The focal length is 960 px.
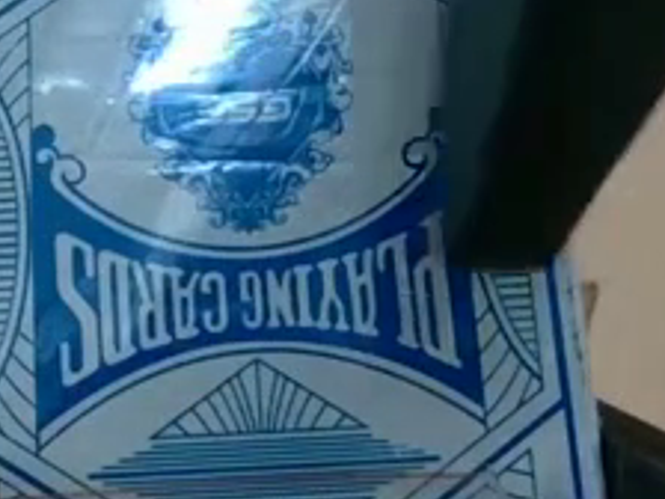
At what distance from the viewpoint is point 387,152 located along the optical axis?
0.327 ft

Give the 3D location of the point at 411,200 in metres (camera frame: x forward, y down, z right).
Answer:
(0.099, -0.005, 0.007)

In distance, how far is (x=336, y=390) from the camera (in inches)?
3.67

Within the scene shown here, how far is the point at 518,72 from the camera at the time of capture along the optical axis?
0.257ft

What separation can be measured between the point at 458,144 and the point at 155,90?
3.3 centimetres

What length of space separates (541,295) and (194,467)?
3.8 centimetres

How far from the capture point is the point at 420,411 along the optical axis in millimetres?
94

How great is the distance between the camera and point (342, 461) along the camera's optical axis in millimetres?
92

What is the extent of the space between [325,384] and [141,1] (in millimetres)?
44

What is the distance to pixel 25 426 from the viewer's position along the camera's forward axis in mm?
88

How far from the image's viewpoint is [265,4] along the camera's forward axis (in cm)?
10.2

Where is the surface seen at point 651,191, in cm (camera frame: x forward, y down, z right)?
(30.3, -1.7, 9.2)

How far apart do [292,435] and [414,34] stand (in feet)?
0.142

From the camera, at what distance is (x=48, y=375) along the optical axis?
0.090 metres

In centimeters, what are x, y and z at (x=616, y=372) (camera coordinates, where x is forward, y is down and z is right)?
(26.0, 3.2, 7.1)

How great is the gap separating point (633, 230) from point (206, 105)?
21.8cm

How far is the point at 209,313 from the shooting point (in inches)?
3.68
